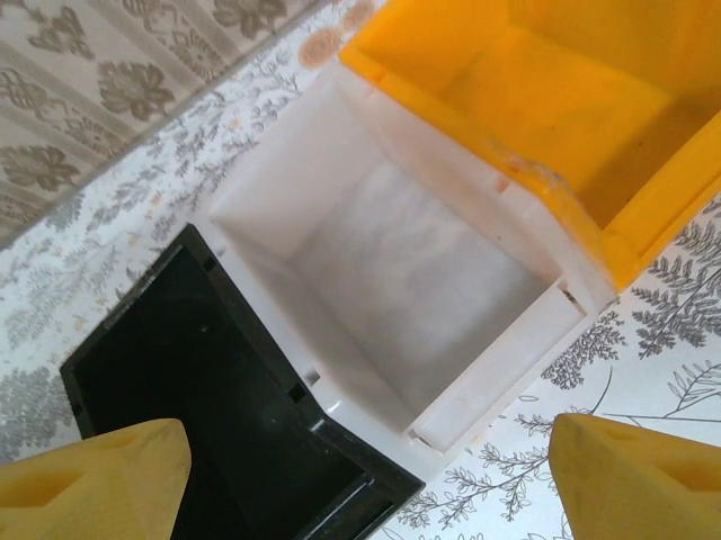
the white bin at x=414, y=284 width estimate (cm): 11.9
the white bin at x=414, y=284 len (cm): 18.4
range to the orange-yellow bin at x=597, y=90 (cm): 25.3
